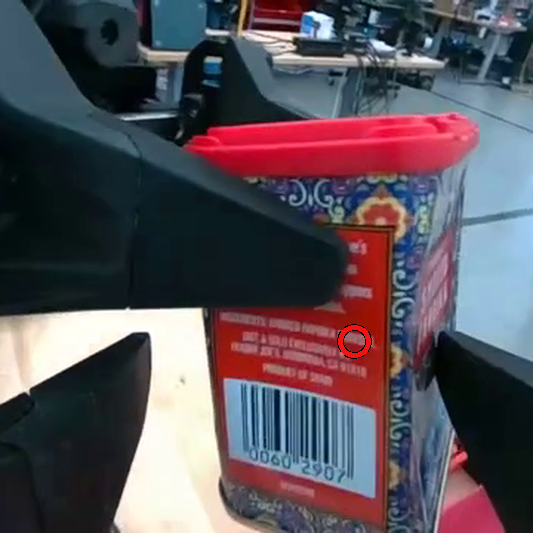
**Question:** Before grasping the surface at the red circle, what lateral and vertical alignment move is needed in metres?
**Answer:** right by 0.009 metres; up by 0.013 metres

